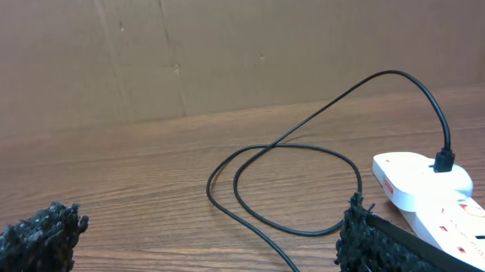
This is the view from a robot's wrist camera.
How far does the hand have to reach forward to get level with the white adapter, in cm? 14.0 centimeters
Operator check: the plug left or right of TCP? right
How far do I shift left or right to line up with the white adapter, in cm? 21.1 centimeters right
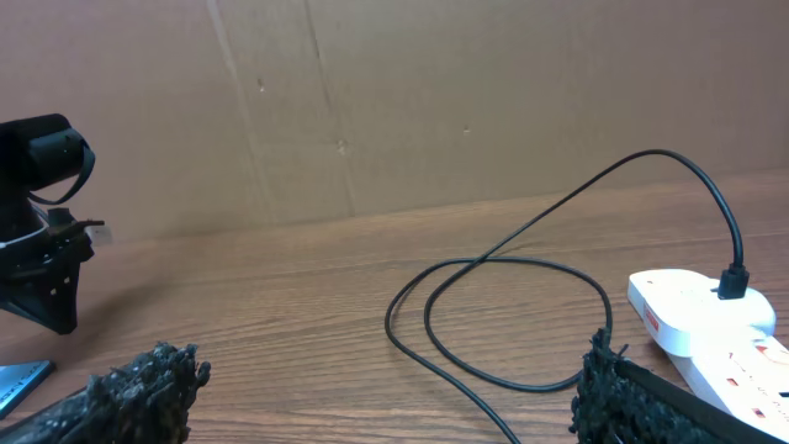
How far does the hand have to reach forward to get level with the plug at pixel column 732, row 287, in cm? 15.4 centimeters
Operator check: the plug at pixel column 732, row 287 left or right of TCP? right
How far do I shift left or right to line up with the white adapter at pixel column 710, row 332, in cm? 21.2 centimeters right
